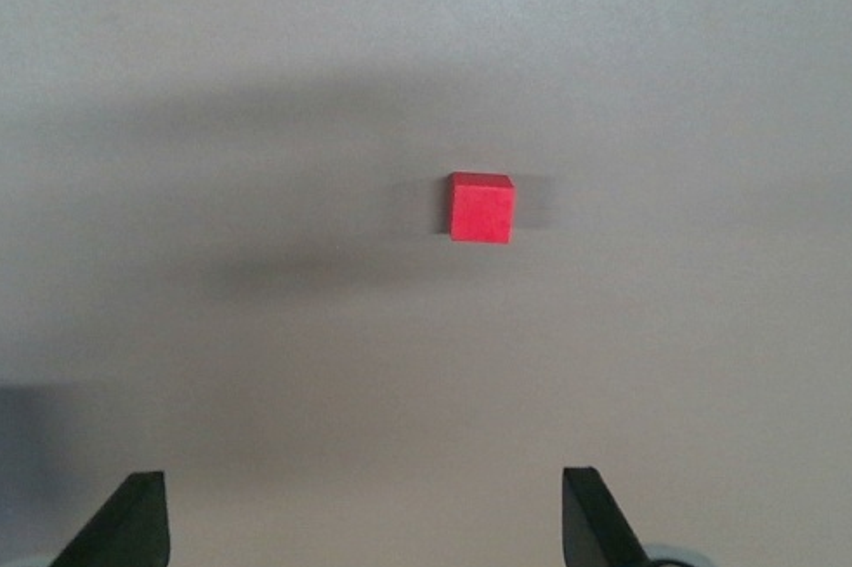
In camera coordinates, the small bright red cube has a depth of 39.9 cm.
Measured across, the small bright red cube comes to 3.6 cm.
